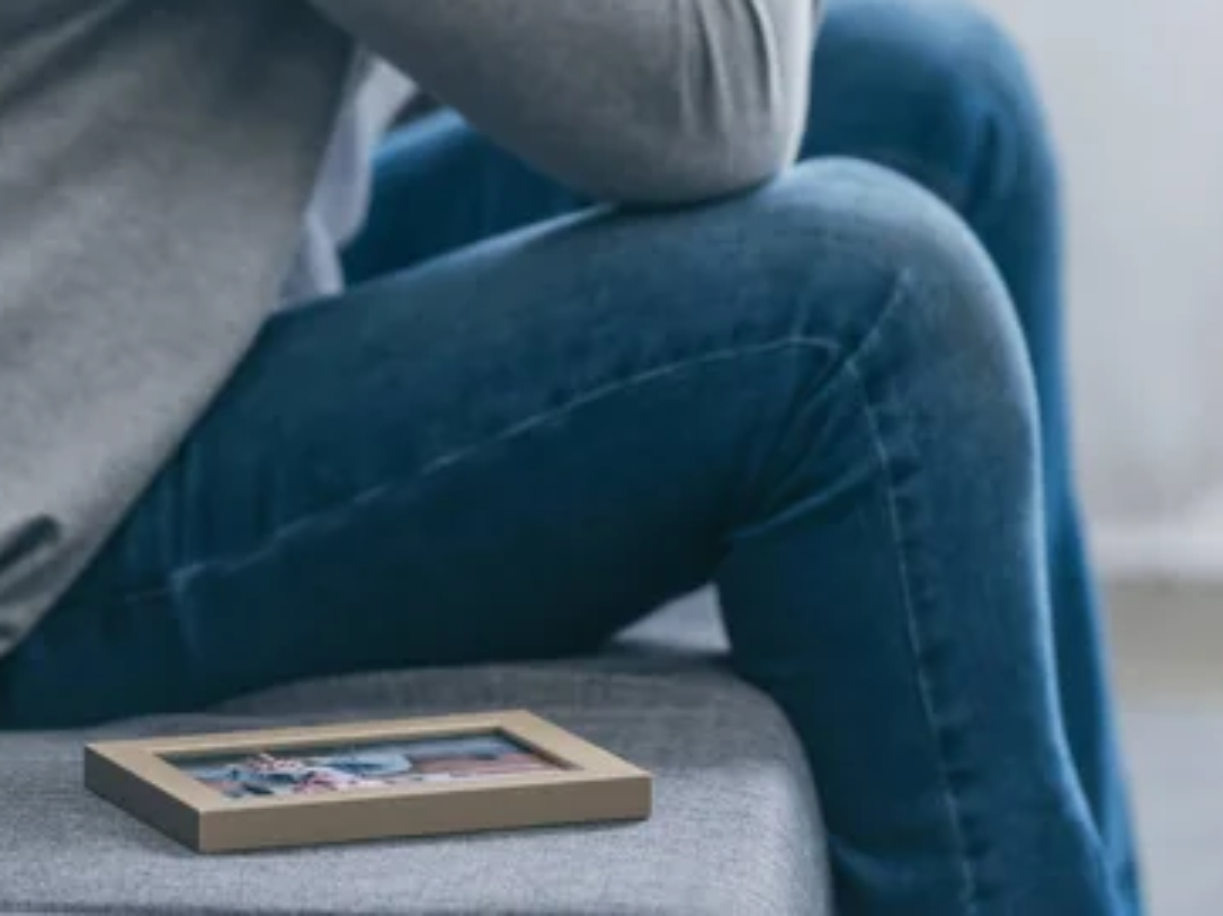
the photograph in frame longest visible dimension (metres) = 0.21
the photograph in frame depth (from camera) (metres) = 1.83
